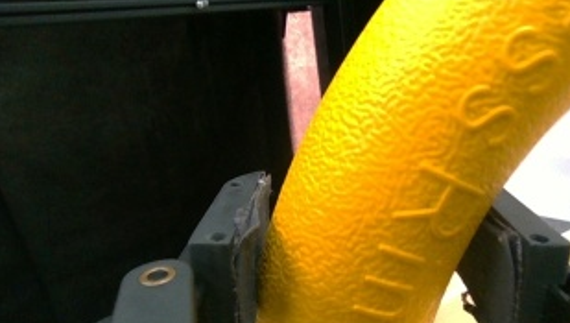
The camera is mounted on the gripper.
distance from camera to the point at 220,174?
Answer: 129.0 centimetres, roughly.
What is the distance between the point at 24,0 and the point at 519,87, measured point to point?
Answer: Somewhere around 106.6 centimetres.
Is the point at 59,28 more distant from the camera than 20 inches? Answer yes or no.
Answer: Yes
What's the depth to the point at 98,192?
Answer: 105.7 centimetres.
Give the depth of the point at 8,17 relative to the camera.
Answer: Its depth is about 81.9 centimetres.
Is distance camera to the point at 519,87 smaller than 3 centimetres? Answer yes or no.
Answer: No
